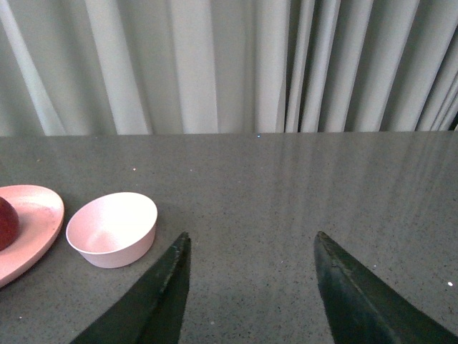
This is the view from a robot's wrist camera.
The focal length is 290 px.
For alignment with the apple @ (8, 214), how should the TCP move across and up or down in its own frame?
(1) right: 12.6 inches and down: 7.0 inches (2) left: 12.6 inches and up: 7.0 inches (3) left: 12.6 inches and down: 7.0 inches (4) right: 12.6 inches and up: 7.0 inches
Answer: 3
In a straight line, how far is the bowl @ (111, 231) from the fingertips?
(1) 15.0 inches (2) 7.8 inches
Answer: 1
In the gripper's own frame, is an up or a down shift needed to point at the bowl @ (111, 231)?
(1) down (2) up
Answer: 1
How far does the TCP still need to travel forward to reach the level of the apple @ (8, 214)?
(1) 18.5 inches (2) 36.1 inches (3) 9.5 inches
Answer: 3
